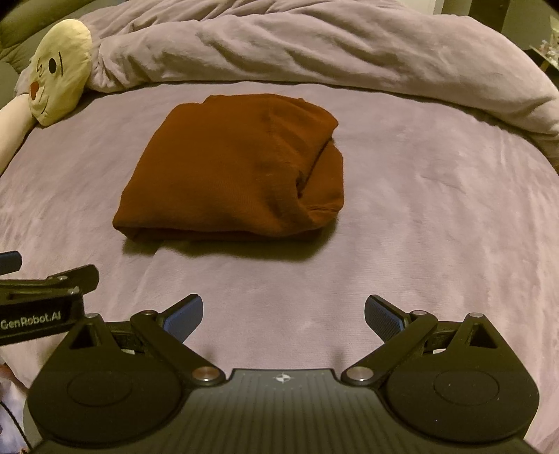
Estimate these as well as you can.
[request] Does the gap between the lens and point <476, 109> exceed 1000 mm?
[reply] no
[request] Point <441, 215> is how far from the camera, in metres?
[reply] 0.277 m
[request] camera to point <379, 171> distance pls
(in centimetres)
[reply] 31.8 cm
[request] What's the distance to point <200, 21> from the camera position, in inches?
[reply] 16.0 in
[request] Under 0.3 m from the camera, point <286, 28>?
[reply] no
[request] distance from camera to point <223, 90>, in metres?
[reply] 0.434 m
